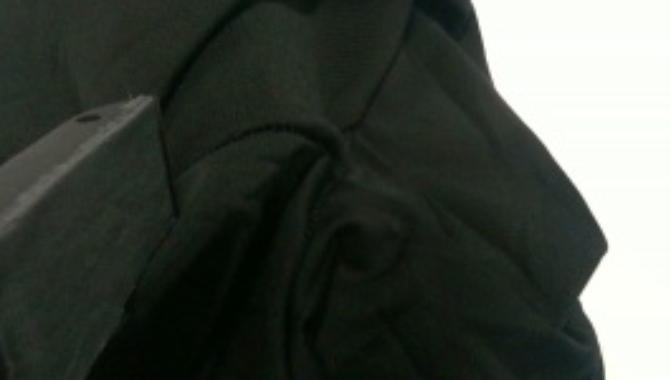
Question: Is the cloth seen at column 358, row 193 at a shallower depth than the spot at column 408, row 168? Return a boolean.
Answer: true

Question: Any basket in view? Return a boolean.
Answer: false

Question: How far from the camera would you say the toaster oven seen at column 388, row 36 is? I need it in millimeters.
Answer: no toaster oven in this image

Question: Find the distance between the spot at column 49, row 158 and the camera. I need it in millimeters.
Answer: 72

